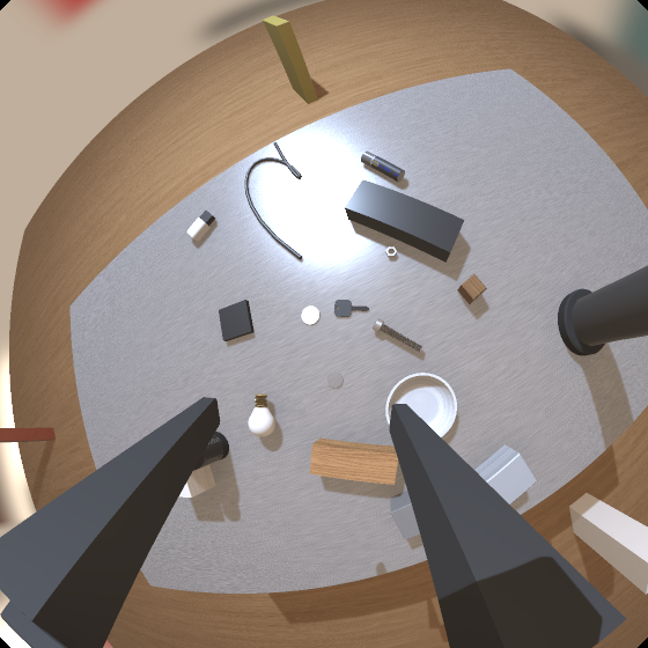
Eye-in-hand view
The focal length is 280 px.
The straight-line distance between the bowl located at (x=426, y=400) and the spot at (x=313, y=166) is 39.4 centimetres.
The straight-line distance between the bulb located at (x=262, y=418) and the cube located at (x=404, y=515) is 20.4 centimetres.
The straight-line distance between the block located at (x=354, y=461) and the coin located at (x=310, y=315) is 18.9 centimetres.
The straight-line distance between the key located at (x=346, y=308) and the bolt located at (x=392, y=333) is 6.8 centimetres.
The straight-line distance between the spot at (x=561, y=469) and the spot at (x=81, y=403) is 90.7 centimetres.
